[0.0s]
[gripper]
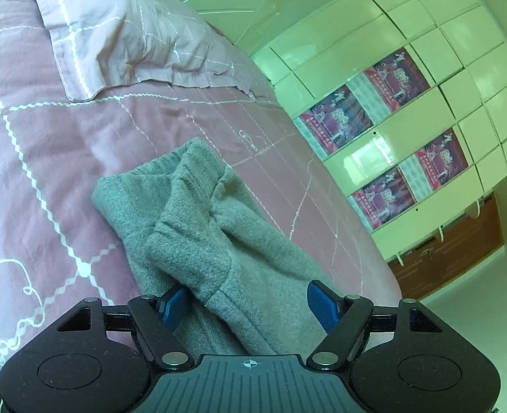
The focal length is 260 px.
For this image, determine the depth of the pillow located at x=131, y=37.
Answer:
261 mm
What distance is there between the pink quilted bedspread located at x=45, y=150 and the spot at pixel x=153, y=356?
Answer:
175 mm
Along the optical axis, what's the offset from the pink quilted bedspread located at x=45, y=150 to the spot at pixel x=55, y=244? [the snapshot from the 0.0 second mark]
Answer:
-25 mm
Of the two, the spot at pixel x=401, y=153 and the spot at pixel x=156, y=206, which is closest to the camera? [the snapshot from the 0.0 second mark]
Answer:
the spot at pixel x=156, y=206
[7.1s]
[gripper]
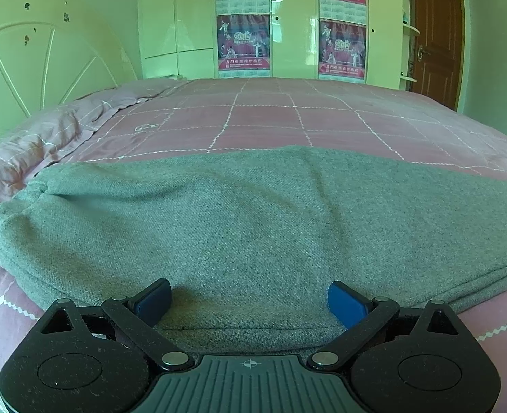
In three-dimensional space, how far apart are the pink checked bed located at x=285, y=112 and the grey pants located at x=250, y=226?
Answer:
437 mm
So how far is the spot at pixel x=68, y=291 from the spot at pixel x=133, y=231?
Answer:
80 mm
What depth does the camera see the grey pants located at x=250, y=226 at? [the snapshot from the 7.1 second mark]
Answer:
198 mm
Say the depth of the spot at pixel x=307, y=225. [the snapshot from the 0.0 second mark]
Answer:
546 mm
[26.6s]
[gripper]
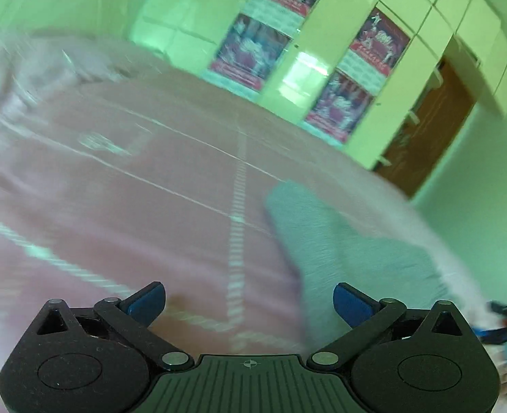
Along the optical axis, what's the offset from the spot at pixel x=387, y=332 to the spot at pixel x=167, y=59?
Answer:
1325 mm
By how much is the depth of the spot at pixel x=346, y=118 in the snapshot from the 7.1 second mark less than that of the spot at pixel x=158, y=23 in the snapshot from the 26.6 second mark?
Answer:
717 mm
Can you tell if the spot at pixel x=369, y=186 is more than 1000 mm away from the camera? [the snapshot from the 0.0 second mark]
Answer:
yes
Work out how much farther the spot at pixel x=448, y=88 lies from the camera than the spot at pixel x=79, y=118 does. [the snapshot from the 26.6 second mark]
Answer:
1666 mm
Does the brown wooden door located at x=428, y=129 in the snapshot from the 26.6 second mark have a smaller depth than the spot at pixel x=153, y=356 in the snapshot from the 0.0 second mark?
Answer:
no
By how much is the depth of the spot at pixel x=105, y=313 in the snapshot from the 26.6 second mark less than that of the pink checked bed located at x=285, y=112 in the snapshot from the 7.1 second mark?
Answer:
484 mm
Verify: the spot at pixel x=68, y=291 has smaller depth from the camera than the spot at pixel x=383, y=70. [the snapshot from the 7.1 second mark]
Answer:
yes
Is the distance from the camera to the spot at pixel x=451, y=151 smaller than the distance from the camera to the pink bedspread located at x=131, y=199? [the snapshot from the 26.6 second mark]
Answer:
no
